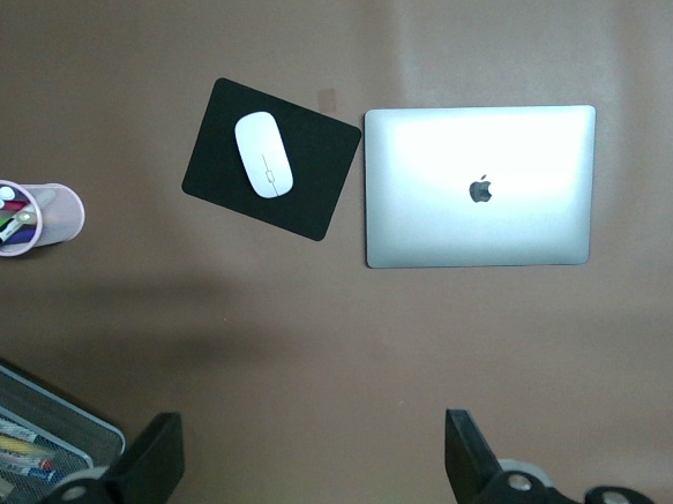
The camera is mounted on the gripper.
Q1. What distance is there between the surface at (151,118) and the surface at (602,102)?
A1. 60.0 centimetres

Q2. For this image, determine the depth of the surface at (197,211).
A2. 61.8 centimetres

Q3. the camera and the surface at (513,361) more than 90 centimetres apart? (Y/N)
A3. N

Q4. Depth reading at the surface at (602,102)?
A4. 57.9 centimetres

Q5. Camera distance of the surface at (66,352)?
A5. 65.4 centimetres

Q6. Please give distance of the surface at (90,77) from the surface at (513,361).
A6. 70.0 centimetres

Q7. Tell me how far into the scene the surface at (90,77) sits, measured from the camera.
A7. 59.8 centimetres

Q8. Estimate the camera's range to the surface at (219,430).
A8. 66.3 centimetres

